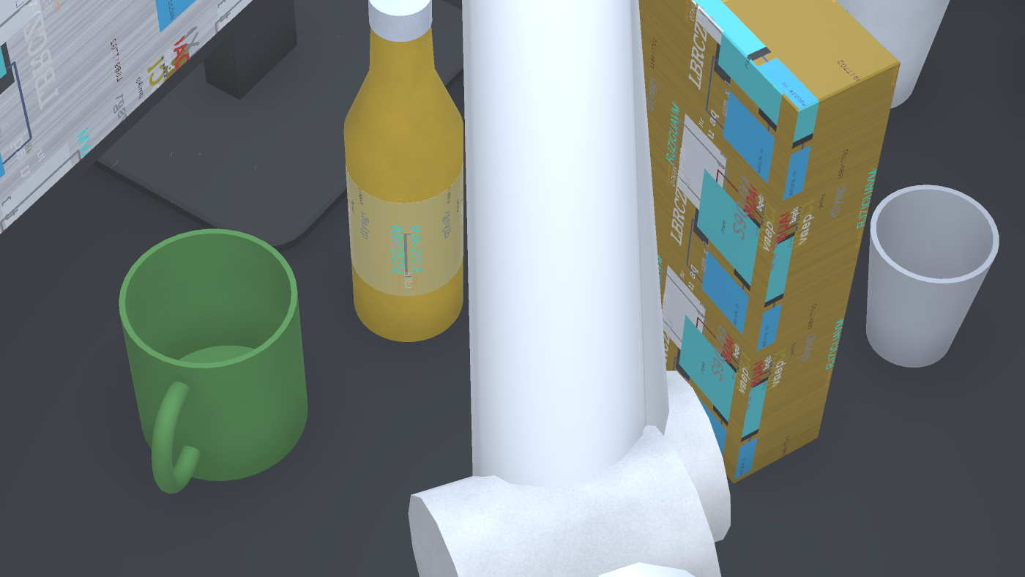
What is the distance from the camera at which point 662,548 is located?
76.9cm

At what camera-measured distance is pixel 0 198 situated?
1118mm

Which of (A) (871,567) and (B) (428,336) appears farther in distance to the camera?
(B) (428,336)

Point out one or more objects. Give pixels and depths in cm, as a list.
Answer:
- mug [209,322]: 118.1 cm
- bottle [405,181]: 110.5 cm

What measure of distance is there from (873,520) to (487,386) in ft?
1.331

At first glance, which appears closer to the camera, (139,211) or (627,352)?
(627,352)

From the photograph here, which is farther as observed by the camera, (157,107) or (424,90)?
(157,107)

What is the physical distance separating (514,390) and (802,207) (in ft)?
0.830

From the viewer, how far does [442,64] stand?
1.324m

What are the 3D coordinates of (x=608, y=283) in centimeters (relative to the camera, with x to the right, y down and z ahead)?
(3.4, -0.2, 79.5)

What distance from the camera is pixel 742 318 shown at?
3.486ft

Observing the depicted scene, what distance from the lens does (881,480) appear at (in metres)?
1.157

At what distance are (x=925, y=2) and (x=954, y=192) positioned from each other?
0.425ft

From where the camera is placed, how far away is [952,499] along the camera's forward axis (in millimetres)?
1151

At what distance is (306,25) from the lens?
52.82 inches

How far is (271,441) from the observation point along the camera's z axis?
114.0cm

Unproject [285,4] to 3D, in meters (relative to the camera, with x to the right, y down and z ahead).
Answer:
(-0.132, -0.165, 1.297)

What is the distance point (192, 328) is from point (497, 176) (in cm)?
41.6
